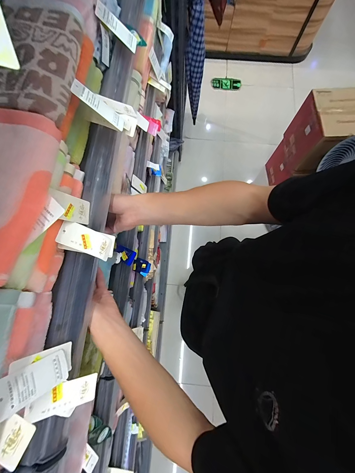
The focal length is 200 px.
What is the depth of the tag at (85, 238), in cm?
29.5
